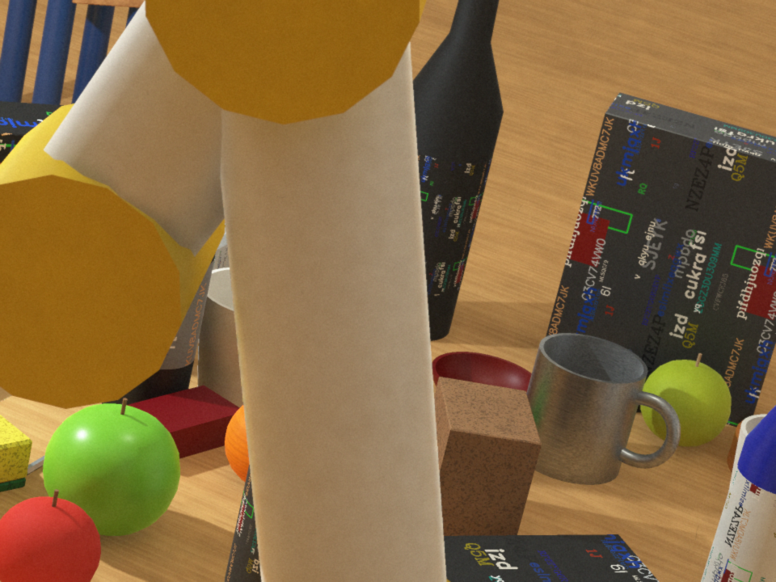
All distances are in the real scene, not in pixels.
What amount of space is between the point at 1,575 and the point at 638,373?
521 millimetres

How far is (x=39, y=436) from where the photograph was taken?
144.0cm

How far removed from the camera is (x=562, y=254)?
1.964 meters

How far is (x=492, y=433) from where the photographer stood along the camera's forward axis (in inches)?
55.25

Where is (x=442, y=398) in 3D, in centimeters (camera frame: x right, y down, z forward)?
(3.6, 7.0, 144.2)

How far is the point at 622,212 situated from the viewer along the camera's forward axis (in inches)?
65.49

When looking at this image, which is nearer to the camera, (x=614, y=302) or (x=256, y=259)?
(x=256, y=259)

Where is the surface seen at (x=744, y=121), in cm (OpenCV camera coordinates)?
(40.2, -19.1, 248.3)

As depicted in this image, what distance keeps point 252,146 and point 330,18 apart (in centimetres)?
6.8

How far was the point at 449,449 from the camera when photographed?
4.601ft

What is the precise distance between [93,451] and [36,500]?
0.062 metres

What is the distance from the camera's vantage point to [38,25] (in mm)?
2249

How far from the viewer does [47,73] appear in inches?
74.56

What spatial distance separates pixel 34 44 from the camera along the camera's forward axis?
2188mm

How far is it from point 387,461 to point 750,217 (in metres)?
0.810

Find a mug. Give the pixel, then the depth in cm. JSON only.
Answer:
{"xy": [592, 409], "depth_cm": 152.4}

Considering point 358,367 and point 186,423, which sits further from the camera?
point 186,423

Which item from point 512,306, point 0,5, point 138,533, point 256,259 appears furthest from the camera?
point 0,5
